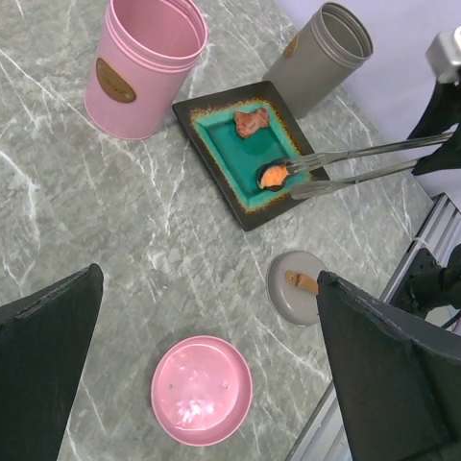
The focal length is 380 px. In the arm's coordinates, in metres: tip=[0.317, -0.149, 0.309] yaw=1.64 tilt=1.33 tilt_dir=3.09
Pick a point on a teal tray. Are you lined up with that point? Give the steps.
Teal tray: at (231, 157)
Spot straight below the gripper: (91, 352)
Error right in the image ≈ 0.157 m
Error up in the image ≈ 0.285 m
Image right, in the arm's axes = (cos(yaw), sin(yaw)) = (cos(1.64), sin(1.64)) = (-0.069, 0.998)
Image up, in the arm's axes = (-sin(yaw), cos(yaw)) = (-0.998, -0.069)
Move = error right × image right + error up × image up = 0.157 × (-0.069, 0.998) + 0.285 × (-0.998, -0.069) = (-0.295, 0.137) m
Target = tip + move = (0.317, -0.149) + (-0.295, 0.137) = (0.022, -0.012) m
Distance to move = √((-0.295)² + 0.137²) = 0.325 m
Lined up (within 0.02 m)? 0.325 ≥ 0.02, so no
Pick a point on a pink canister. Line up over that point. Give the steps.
Pink canister: at (153, 38)
Spot straight below the gripper: (91, 352)
Error right in the image ≈ 0.004 m
Error up in the image ≈ 0.356 m
Image right, in the arm's axes = (cos(yaw), sin(yaw)) = (cos(1.64), sin(1.64)) = (-0.069, 0.998)
Image up, in the arm's axes = (-sin(yaw), cos(yaw)) = (-0.998, -0.069)
Move = error right × image right + error up × image up = 0.004 × (-0.069, 0.998) + 0.356 × (-0.998, -0.069) = (-0.356, -0.021) m
Target = tip + move = (0.317, -0.149) + (-0.356, -0.021) = (-0.039, -0.170) m
Distance to move = √((-0.356)² + (-0.021)²) = 0.357 m
Already lined up (within 0.02 m)? 0.357 ≥ 0.02, so no
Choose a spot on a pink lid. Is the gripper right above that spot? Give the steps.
Pink lid: at (202, 381)
Spot straight below the gripper: (91, 352)
Error right in the image ≈ 0.125 m
Error up in the image ≈ -0.026 m
Image right, in the arm's axes = (cos(yaw), sin(yaw)) = (cos(1.64), sin(1.64)) = (-0.069, 0.998)
Image up, in the arm's axes = (-sin(yaw), cos(yaw)) = (-0.998, -0.069)
Move = error right × image right + error up × image up = 0.125 × (-0.069, 0.998) + (-0.026) × (-0.998, -0.069) = (0.017, 0.127) m
Target = tip + move = (0.317, -0.149) + (0.017, 0.127) = (0.334, -0.022) m
Distance to move = √(0.017² + 0.127²) = 0.128 m
Lined up (within 0.02 m)? 0.128 ≥ 0.02, so no
